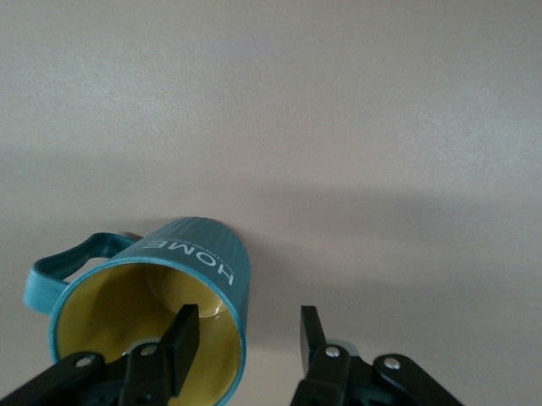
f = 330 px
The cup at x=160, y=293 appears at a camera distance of 22.6 cm.
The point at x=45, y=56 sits 20.8 cm from the camera.
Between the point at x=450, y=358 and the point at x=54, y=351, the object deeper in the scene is the point at x=450, y=358.
